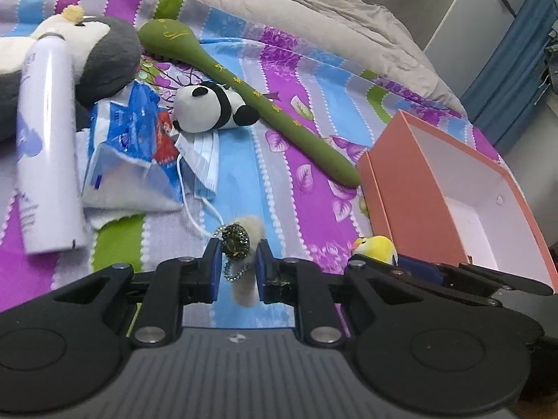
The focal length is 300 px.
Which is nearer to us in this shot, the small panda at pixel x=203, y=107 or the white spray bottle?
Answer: the white spray bottle
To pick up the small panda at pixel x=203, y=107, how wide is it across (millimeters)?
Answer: roughly 61 mm
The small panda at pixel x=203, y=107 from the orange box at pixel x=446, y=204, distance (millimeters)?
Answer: roughly 288 mm
